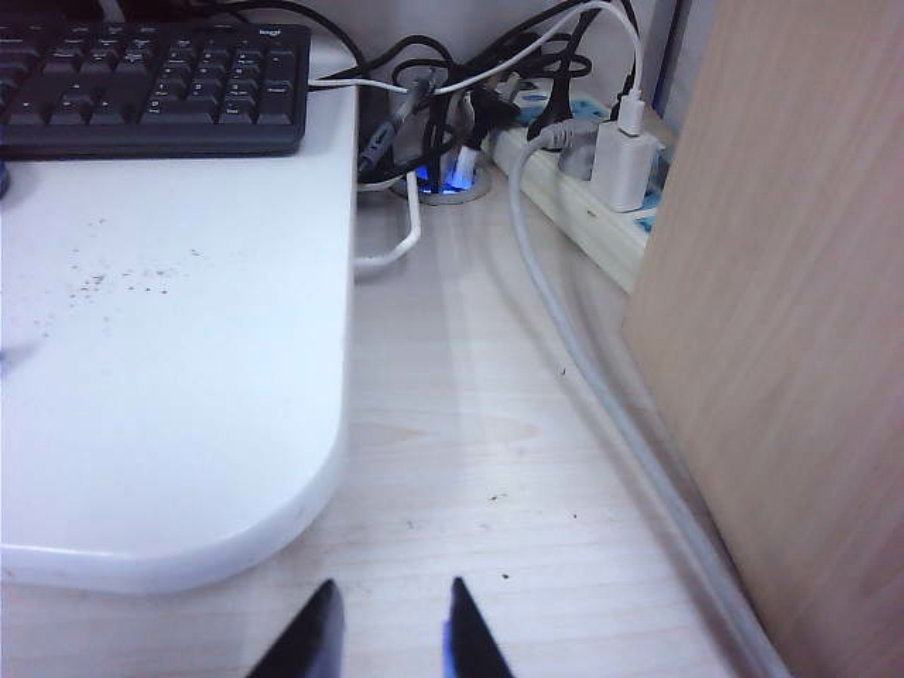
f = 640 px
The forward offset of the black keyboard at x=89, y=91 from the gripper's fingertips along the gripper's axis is 30 cm.
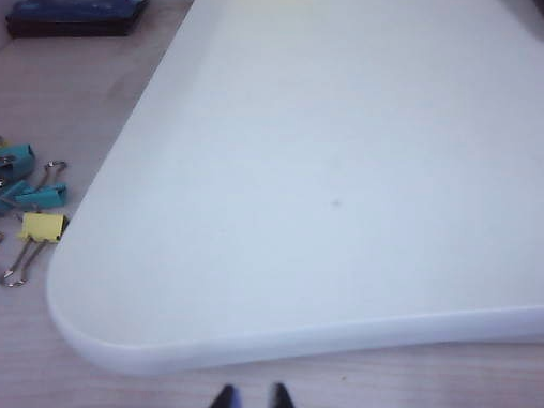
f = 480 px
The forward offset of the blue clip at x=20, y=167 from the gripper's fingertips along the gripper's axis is 23 cm.
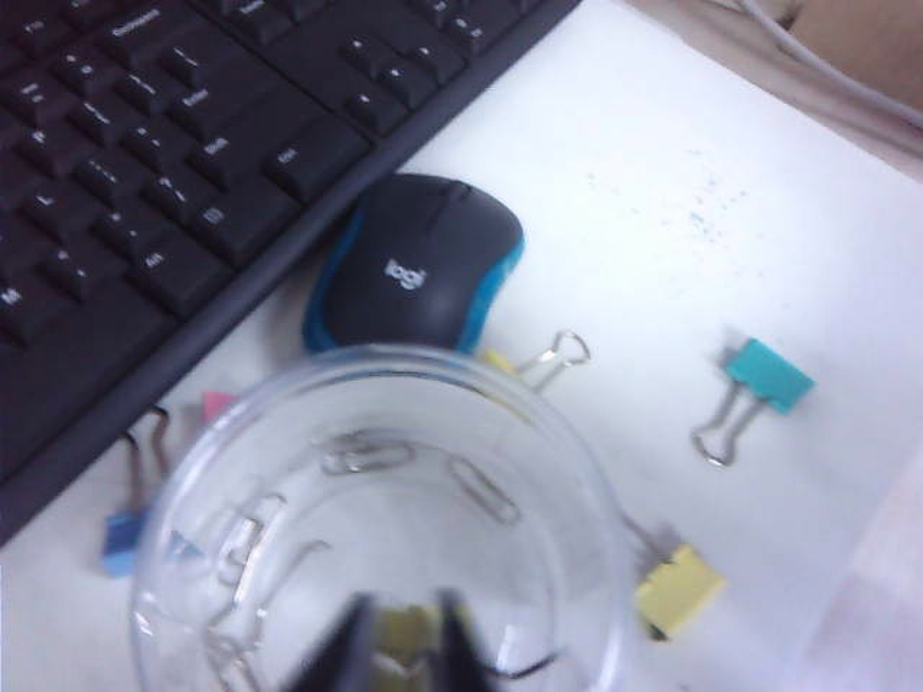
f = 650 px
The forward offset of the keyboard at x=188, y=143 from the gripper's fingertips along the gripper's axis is 16 cm.
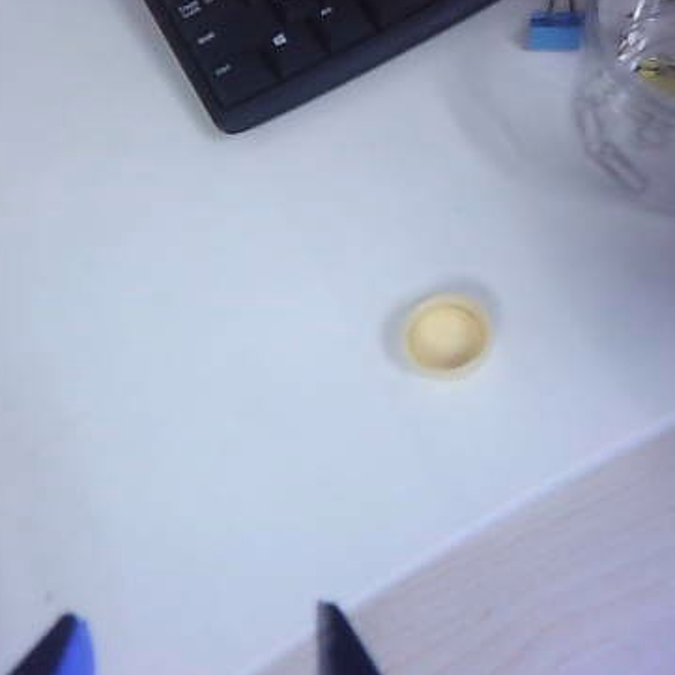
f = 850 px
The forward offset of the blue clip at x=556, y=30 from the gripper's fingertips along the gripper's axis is 31 cm.
